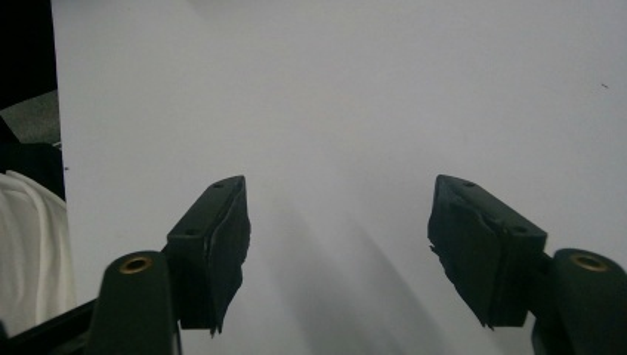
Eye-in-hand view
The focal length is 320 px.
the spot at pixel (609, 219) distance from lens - 12.7 cm
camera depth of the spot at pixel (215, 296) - 6.9 cm
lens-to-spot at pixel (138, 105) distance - 20.2 cm
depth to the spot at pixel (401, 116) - 17.2 cm
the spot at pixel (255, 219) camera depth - 14.5 cm
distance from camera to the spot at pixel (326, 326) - 11.6 cm
